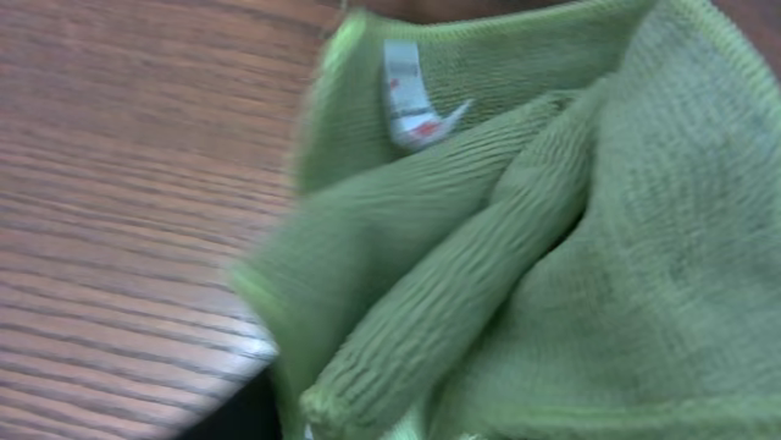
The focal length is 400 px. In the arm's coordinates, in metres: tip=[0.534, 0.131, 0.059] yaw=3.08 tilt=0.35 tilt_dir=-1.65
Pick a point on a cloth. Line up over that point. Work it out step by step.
Cloth: at (510, 282)
Where the gripper would land: (389, 361)
Offset right in the picture ≈ 0.026 m
Offset up in the picture ≈ 0.022 m
Picture right, in the arm's axes = (cos(yaw), sin(yaw)) = (cos(3.08), sin(3.08)) = (-0.998, 0.062)
Picture up, in the arm's axes = (-sin(yaw), cos(yaw)) = (-0.062, -0.998)
Move = offset right × picture right + offset up × picture up = 0.026 × (-0.998, 0.062) + 0.022 × (-0.062, -0.998) = (-0.027, -0.020) m
Goal = tip + move = (0.534, 0.131) + (-0.027, -0.020) = (0.507, 0.111) m
Distance to move = √((-0.027)² + (-0.020)²) = 0.034 m
Lined up already (within 0.02 m)? 0.034 ≥ 0.02, so no
